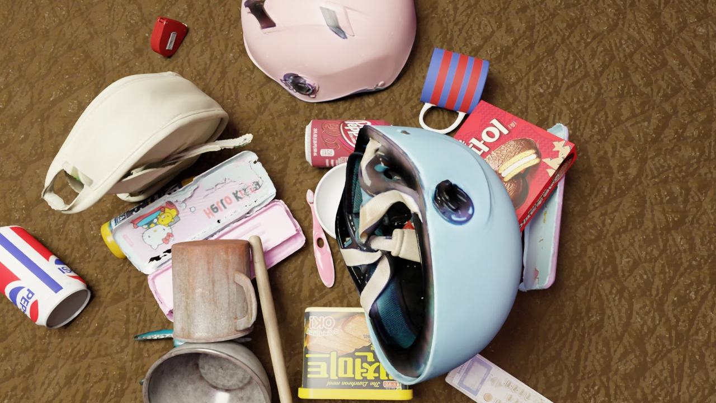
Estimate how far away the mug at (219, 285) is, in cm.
57.8
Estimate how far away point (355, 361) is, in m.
0.58
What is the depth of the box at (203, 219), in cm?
65.8
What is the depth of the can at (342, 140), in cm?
69.0
